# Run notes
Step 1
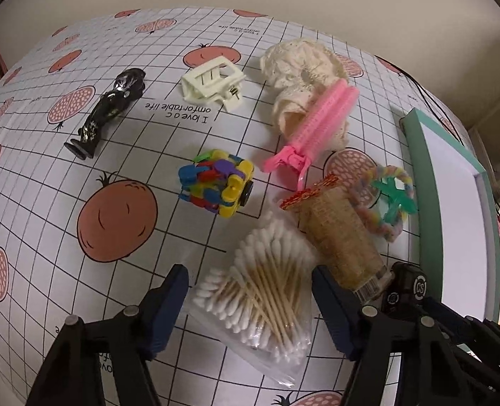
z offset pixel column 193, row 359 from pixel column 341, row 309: 3.6 cm
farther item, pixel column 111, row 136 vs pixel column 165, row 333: pixel column 111, row 136
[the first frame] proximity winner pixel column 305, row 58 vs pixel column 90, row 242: pixel column 90, row 242
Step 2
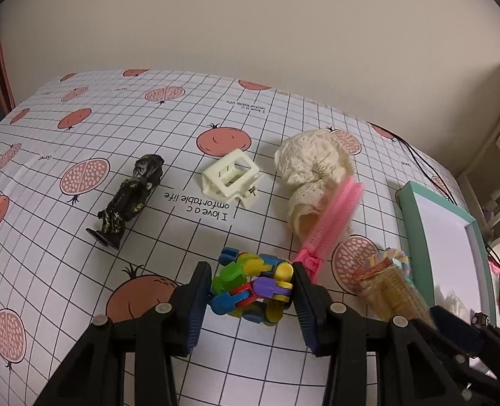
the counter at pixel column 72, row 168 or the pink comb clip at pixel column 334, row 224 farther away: the counter
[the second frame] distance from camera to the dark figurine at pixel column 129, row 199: 16.6 cm
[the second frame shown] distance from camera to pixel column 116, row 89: 34.3 cm
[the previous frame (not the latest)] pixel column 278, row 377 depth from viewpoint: 10.5 cm
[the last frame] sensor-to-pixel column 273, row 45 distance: 36.5 cm
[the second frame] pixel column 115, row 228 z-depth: 15.3 cm
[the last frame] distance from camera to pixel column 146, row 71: 40.6 cm
